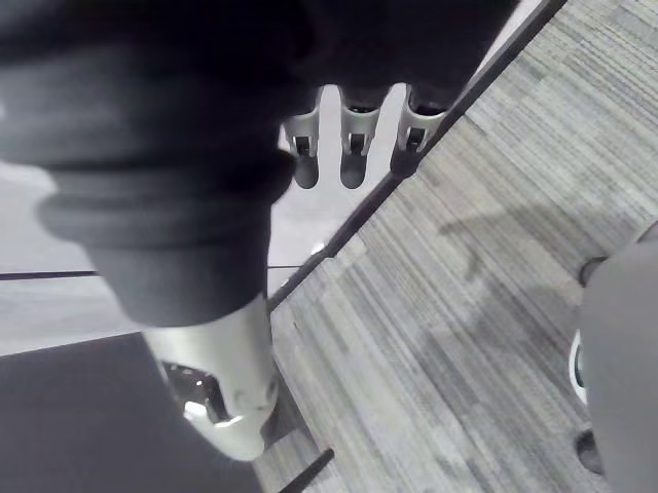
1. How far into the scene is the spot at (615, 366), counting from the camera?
about 17.3 centimetres
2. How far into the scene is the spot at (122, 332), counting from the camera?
about 61.4 centimetres
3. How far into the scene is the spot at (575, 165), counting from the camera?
about 53.9 centimetres
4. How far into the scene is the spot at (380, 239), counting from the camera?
about 75.8 centimetres
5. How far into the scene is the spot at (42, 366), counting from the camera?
about 53.2 centimetres
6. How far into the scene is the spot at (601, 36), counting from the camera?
about 52.1 centimetres
